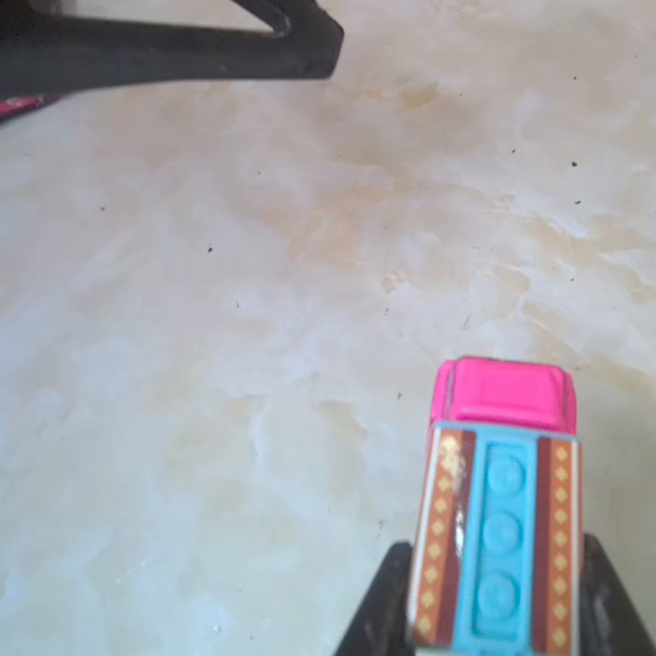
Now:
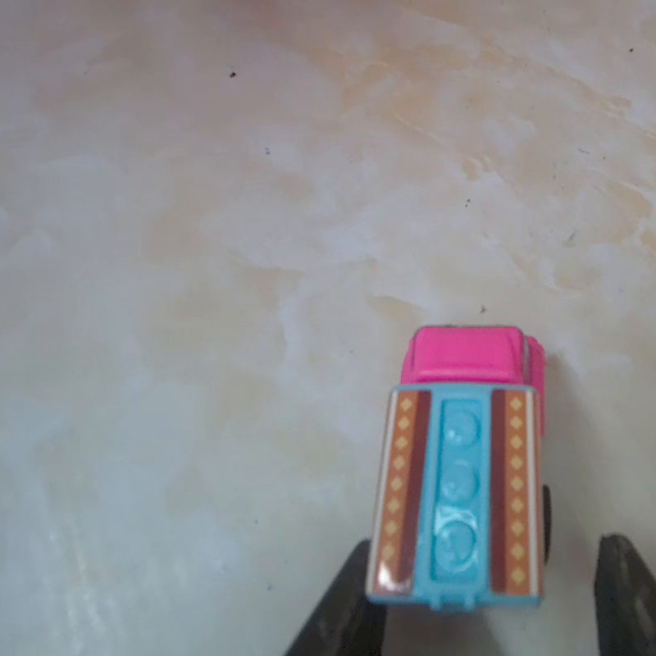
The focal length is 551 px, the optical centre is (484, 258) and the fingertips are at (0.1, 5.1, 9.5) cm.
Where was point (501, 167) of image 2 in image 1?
[411, 276]
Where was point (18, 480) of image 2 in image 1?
[79, 590]
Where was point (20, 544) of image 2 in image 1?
[83, 637]
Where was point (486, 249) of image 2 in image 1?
[401, 346]
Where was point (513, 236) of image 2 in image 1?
[421, 330]
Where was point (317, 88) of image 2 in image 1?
[272, 244]
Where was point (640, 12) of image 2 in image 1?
[520, 116]
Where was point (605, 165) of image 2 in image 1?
[493, 254]
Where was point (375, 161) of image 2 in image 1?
[316, 294]
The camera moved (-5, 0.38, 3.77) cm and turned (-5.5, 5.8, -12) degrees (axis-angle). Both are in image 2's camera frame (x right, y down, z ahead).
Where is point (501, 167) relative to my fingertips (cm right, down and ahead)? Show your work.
In image 1: (411, 276)
Lens distortion: small
With the camera's turn undone = (411, 276) rotated by (5.5, -5.8, 12) degrees = (357, 201)
Shift in x = 357 - 501 = -144 px
Pixels from centre = 357 - 484 = -127 px
Depth = (focal length · move right - pixels from centre · move ahead) / shift = (551 · (-5) - (-127) · 3.77) / (-144) = (-2755 - (-478.79)) / (-144) = -2276.21 / (-144) = 15.8 cm
Right of the camera ≈ 0.5 cm
Down from the camera ≈ -2.4 cm
Offset = (right, down, depth) - fingertips = (0.5, -2.4, 15.8) - (0.1, 5.1, 9.5) = (0.4, -7.5, 6.3) cm
Between the fingers? no
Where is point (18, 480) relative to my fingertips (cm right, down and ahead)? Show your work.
In image 1: (79, 590)
Lens distortion: small
With the camera's turn undone = (79, 590) rotated by (5.5, -5.8, 12) degrees = (-51, 449)
Shift in x = -51 - 18 = -69 px
Pixels from centre = -51 - 484 = -535 px
Depth = (focal length · move right - pixels from centre · move ahead) / shift = (551 · (-5) - (-535) · 3.77) / (-69) = (-2755 - (-2016.95)) / (-69) = -738.05 / (-69) = 10.7 cm
Right of the camera ≈ -9.1 cm
Down from the camera ≈ 4.1 cm
Offset = (right, down, depth) - fingertips = (-9.1, 4.1, 10.7) - (0.1, 5.1, 9.5) = (-9.2, -1.0, 1.2) cm
Between the fingers? no
